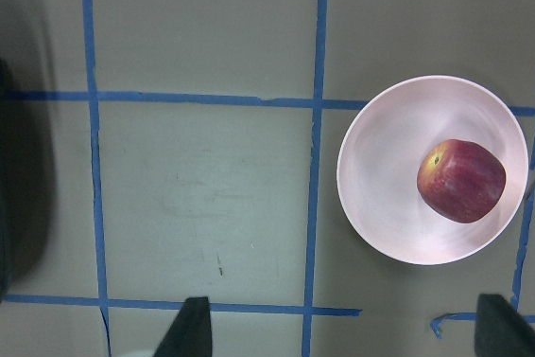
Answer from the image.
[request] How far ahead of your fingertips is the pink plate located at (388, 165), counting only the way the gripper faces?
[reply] About 0.328 meters.
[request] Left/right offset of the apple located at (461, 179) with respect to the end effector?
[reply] 0.121 meters right.
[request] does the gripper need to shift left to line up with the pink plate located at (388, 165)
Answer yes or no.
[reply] No.
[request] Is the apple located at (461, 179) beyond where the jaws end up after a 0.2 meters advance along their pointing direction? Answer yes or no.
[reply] Yes.
